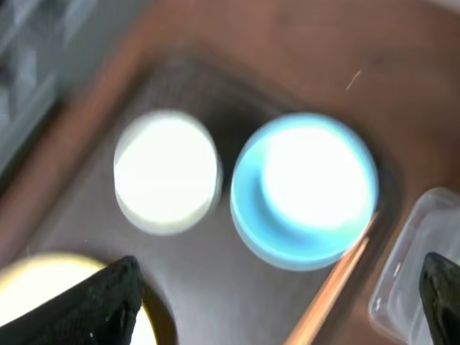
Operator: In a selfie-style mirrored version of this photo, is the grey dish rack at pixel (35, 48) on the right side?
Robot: yes
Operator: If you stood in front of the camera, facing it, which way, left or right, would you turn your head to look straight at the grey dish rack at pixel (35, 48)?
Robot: right
